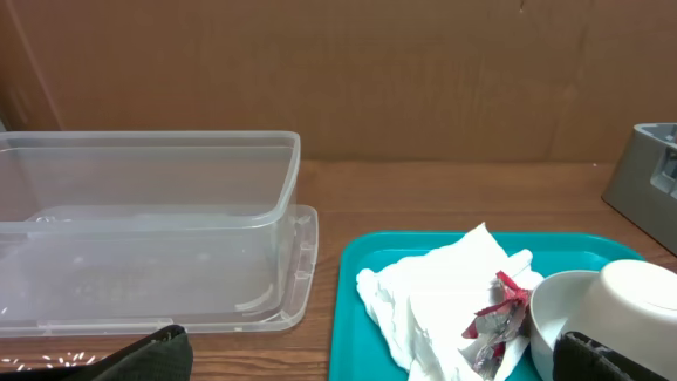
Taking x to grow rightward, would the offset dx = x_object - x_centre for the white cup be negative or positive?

Positive

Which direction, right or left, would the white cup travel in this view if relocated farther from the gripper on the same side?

Right

